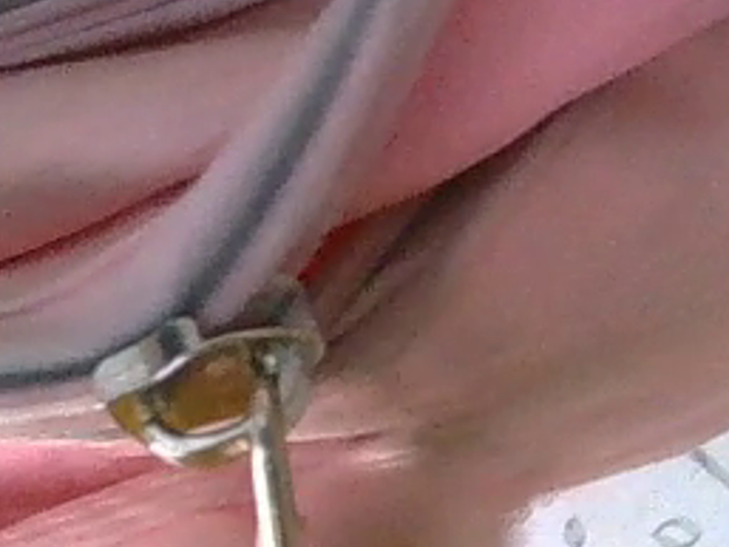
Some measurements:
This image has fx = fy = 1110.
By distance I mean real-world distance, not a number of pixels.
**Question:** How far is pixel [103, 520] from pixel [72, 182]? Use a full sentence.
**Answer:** The real-world distance between pixel [103, 520] and pixel [72, 182] is approximately 3.0 centimeters.

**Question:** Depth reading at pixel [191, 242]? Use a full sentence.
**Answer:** Pixel [191, 242] appears at a camera distance of 7.8 centimeters.

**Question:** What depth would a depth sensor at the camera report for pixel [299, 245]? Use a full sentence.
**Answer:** Pixel [299, 245] has a depth from the camera of 7.9 centimeters.

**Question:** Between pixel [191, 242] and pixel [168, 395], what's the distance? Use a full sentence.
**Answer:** The distance separating pixel [191, 242] and pixel [168, 395] is roughly 1.1 centimeters.

